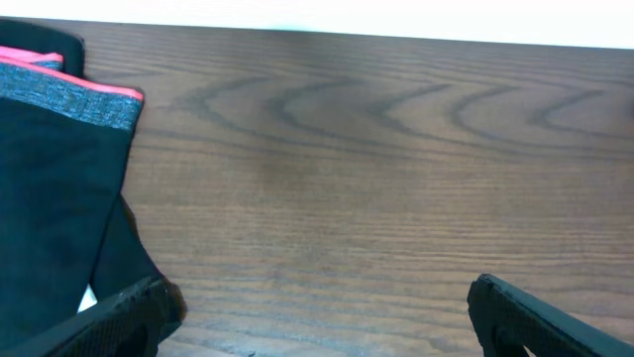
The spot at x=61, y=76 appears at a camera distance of 12 inches.
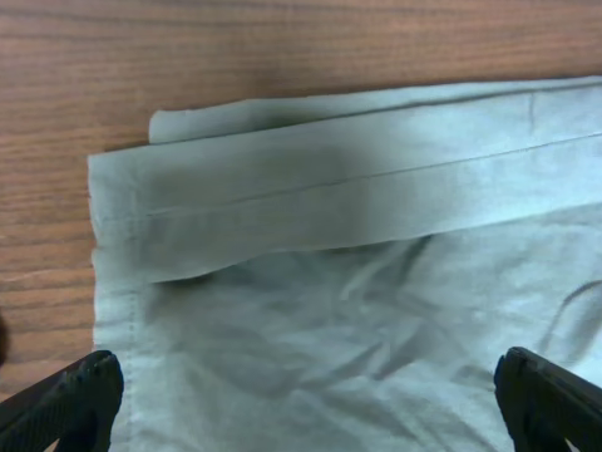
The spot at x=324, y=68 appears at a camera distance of 9 inches.
